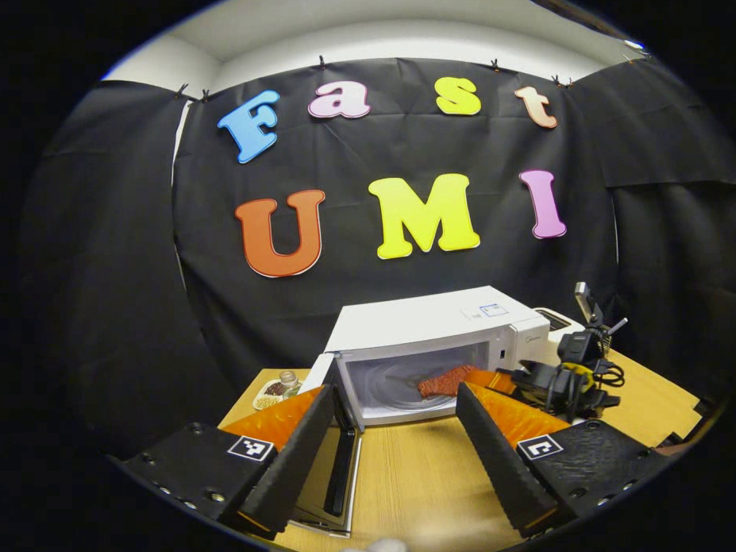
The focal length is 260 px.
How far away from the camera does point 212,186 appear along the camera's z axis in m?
0.711

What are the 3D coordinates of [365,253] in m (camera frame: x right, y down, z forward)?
(-0.008, -0.077, 0.770)

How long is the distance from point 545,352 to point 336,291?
1.962 ft

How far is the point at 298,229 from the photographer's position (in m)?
0.754

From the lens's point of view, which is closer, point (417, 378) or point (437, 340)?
point (437, 340)

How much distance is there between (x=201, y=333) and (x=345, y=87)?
111.1 cm

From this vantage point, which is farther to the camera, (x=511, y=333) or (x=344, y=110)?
(x=344, y=110)

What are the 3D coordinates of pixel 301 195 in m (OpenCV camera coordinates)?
(-0.215, -0.283, 0.744)

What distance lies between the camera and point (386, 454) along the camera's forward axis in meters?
0.362

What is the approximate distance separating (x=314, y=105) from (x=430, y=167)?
0.496m

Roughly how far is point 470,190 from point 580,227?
500mm

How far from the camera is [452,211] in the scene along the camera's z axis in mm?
759

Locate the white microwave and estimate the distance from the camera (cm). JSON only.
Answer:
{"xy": [434, 326], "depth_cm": 42.2}

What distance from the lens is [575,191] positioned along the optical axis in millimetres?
697

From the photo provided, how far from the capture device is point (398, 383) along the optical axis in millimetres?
550

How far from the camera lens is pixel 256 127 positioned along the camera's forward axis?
2.279ft

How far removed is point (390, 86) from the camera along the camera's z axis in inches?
26.83

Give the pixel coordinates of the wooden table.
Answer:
(418, 480)

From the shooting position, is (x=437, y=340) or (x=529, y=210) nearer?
(x=437, y=340)
